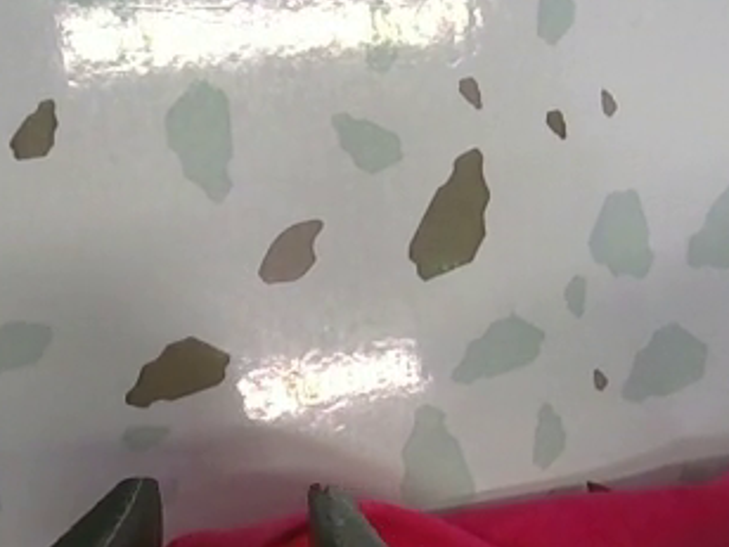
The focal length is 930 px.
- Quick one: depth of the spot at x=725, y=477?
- The z-distance from the camera to the spot at x=725, y=477 is 20.6 cm.
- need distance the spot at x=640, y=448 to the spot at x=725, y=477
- The distance from the spot at x=640, y=448 to the spot at x=725, y=477 is 2.0 cm.
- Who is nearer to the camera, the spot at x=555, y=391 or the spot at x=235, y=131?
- The nearer to the camera, of the spot at x=555, y=391 and the spot at x=235, y=131, is the spot at x=235, y=131.
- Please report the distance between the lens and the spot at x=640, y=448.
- The distance between the lens and the spot at x=640, y=448 is 20.6 cm.
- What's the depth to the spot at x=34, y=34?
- Measured from the camera, the spot at x=34, y=34 is 14.2 cm away.
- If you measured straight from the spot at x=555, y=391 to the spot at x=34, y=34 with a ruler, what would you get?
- The spot at x=555, y=391 and the spot at x=34, y=34 are 12.1 cm apart.
